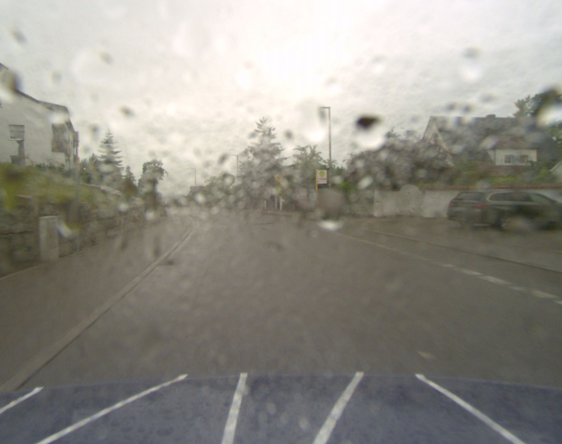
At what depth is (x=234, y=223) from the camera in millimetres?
22850

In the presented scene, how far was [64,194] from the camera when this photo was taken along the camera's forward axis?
12888 mm

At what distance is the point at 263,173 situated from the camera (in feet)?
177

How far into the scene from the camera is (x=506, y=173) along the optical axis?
33.5m

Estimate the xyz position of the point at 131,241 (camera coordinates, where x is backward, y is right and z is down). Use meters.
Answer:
(-12.60, -5.79, 0.74)

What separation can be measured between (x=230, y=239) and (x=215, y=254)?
3519mm

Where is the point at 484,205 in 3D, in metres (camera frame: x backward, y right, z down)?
(-12.74, 6.94, -0.60)

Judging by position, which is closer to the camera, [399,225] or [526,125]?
[399,225]

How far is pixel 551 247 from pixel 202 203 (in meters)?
68.3

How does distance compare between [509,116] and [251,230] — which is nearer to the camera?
[251,230]

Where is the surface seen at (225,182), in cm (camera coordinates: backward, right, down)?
(-7319, -1249, -858)

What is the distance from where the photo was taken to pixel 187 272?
308 inches

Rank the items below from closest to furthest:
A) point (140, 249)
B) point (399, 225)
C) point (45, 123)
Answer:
point (140, 249) < point (399, 225) < point (45, 123)

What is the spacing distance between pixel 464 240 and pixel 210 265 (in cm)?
800

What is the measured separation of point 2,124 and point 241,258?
100 ft

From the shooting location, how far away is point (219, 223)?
22799 millimetres

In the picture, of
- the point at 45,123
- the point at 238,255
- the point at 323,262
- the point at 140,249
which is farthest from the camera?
the point at 45,123

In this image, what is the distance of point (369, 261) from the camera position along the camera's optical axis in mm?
8882

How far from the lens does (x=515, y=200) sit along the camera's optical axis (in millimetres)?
12870

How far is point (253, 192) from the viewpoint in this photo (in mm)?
52682

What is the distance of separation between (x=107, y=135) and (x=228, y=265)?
30042mm

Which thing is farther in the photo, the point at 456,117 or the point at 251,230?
the point at 456,117

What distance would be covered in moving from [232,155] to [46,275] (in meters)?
45.1
